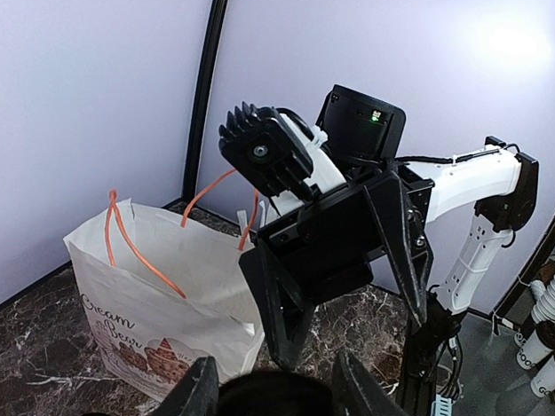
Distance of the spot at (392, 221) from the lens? 0.152 meters
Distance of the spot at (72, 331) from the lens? 0.421 meters
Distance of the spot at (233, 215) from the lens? 0.938 meters
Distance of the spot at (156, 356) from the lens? 0.293 meters
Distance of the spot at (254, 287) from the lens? 0.174 meters
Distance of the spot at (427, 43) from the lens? 0.558 meters
